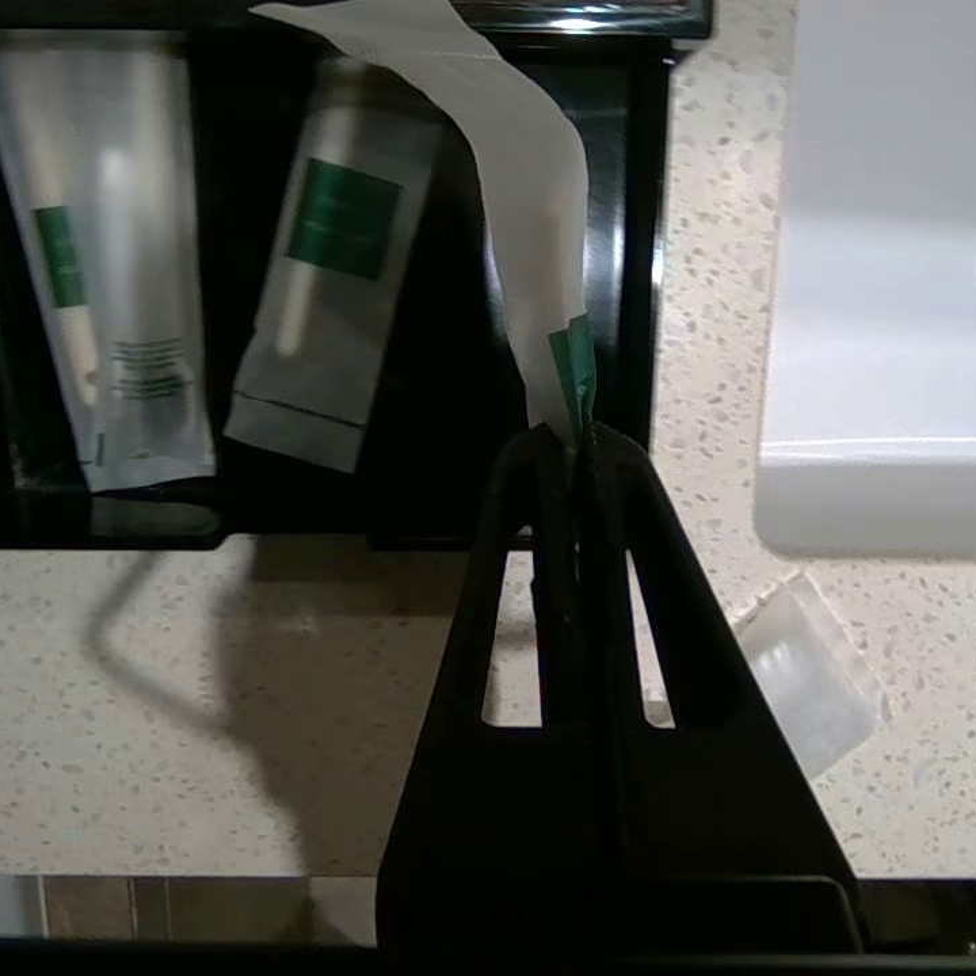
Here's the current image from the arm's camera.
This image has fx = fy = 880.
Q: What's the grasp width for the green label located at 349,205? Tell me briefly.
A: Roughly 3 cm.
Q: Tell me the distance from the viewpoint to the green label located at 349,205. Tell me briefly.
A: About 25 cm.
